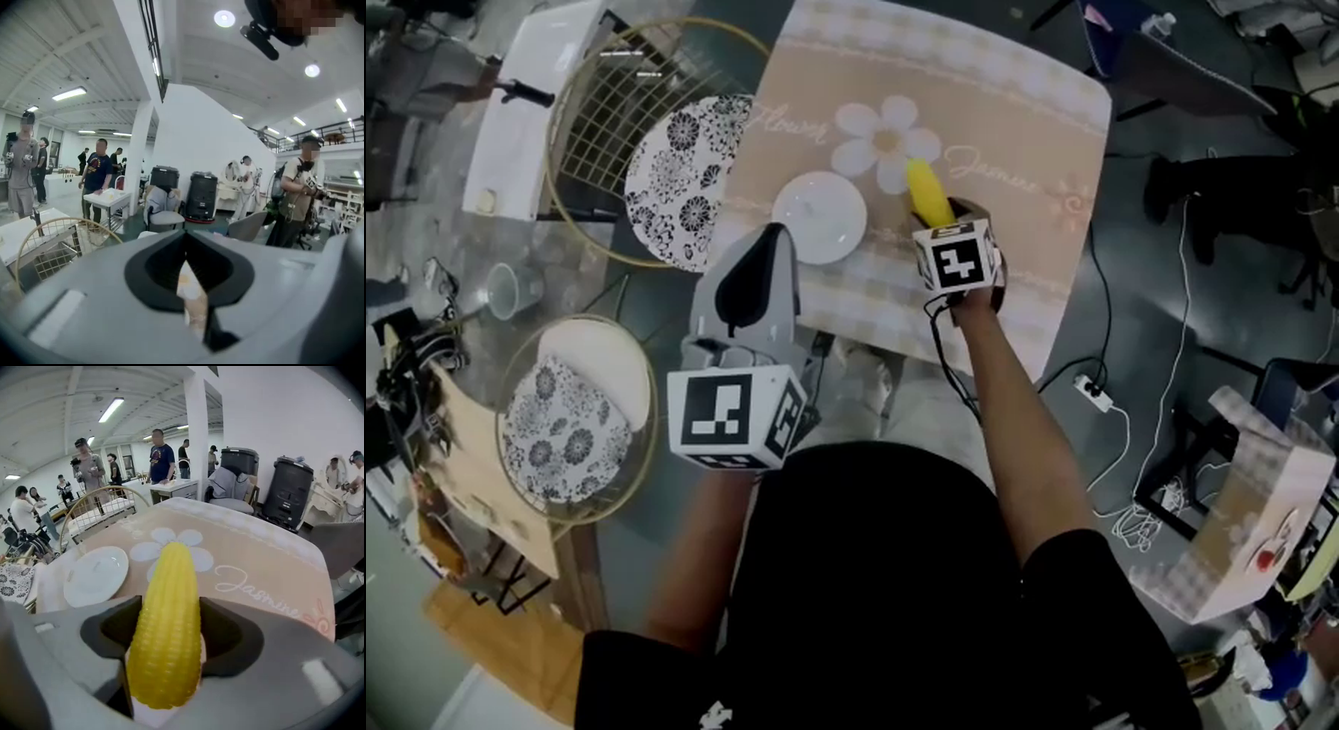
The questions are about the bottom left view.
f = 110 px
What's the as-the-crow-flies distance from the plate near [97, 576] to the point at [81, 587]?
The 3D distance between the plate near [97, 576] and the point at [81, 587] comes to 3.9 cm.
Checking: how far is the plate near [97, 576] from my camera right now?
From where the picture was taken, the plate near [97, 576] is about 17.2 cm away.
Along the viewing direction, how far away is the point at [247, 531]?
The distance from the camera to the point at [247, 531] is 27.6 cm.
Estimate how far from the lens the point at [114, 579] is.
Relative to the camera, the point at [114, 579] sits at a depth of 16.8 cm.
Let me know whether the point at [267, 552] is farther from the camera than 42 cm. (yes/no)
no
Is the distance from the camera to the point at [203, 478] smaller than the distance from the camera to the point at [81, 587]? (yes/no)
no
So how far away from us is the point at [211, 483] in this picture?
Seen from the camera, the point at [211, 483] lies at a depth of 97.6 cm.
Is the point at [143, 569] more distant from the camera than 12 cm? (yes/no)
yes
